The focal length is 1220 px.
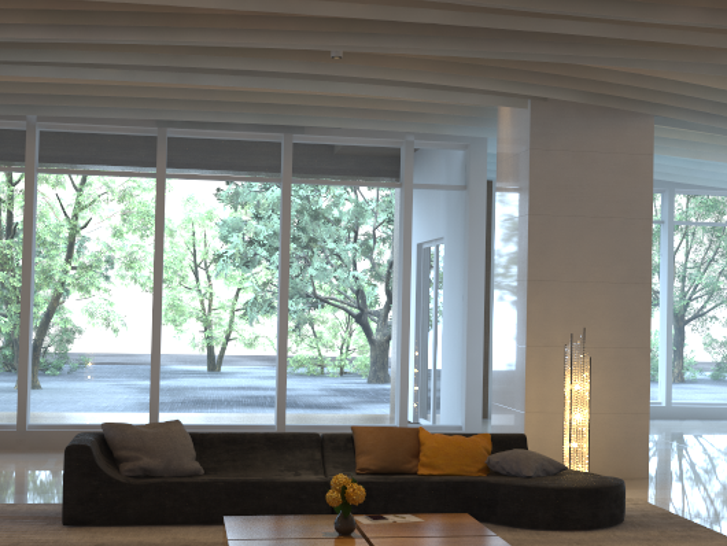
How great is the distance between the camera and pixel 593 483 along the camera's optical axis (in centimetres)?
884

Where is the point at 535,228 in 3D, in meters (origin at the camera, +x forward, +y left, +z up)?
(11.49, -1.64, 0.42)

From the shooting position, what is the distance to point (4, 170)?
13314 mm

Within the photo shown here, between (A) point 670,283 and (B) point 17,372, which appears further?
(A) point 670,283

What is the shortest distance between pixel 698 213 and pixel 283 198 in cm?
790

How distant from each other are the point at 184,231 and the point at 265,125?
148cm

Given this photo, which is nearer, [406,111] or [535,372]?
[535,372]

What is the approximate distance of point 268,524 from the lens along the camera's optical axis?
754cm

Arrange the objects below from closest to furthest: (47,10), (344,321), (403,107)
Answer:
(47,10), (403,107), (344,321)

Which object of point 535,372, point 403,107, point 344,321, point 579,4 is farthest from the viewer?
point 344,321

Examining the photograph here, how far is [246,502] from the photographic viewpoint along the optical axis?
28.5 ft

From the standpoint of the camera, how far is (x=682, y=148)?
14.7m

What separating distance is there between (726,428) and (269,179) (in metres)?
7.62

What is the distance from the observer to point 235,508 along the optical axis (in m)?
8.69

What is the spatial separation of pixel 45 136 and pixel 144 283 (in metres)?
1.92

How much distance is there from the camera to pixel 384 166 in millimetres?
13999

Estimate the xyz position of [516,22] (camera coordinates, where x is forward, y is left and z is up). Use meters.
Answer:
(8.26, -1.05, 1.71)

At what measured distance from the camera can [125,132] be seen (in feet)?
44.3

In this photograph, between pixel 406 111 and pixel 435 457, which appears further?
pixel 406 111

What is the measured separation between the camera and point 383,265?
14.0m

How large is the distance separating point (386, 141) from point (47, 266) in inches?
157

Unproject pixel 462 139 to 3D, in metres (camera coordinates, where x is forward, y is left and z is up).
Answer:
(13.91, -1.14, 1.53)

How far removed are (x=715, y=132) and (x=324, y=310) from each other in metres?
4.72
